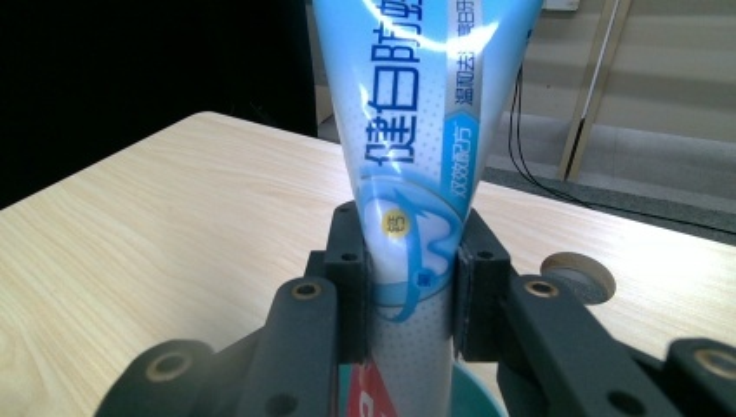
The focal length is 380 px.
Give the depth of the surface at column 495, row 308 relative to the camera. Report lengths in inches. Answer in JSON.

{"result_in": 3.1}

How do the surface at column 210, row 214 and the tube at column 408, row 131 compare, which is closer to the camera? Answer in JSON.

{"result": "tube at column 408, row 131"}

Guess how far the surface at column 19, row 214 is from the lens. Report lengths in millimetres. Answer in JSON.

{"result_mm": 411}

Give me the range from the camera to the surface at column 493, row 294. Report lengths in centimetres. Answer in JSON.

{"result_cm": 7.8}

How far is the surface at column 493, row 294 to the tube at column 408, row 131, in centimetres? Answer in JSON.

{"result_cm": 3.8}

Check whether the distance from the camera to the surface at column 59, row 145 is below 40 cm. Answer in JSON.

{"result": false}

